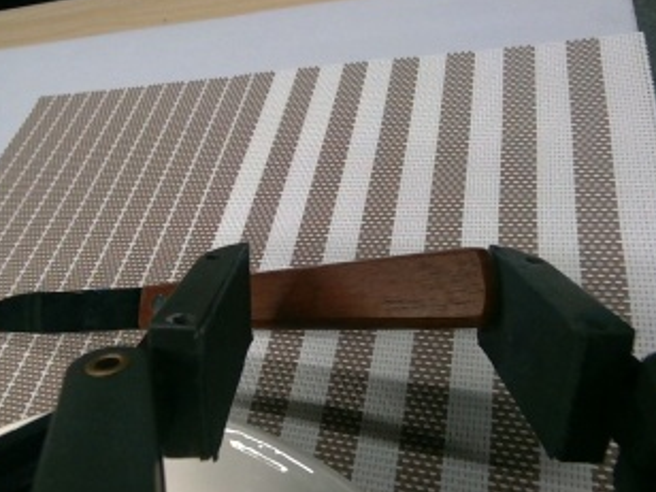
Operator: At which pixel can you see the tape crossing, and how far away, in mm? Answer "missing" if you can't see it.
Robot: missing
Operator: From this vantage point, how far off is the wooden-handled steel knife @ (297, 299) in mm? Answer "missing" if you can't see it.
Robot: 113 mm or so.
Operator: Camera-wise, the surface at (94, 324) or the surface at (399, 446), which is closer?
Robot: Pretty sure it's the surface at (399, 446).
